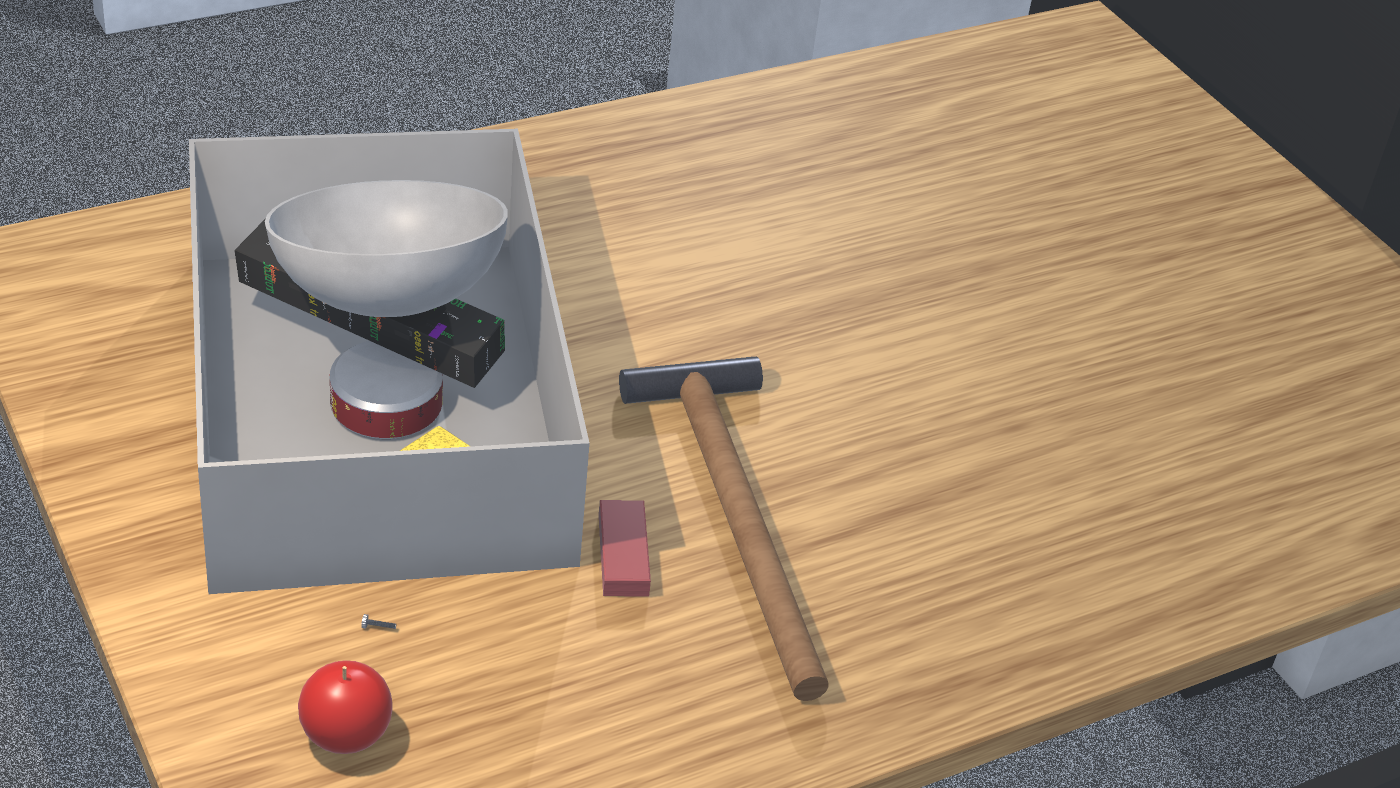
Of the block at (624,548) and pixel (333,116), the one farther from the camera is pixel (333,116).
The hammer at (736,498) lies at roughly one hundred fifty-six centimetres from the camera.
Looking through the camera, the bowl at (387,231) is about one hundred sixty-five centimetres away.
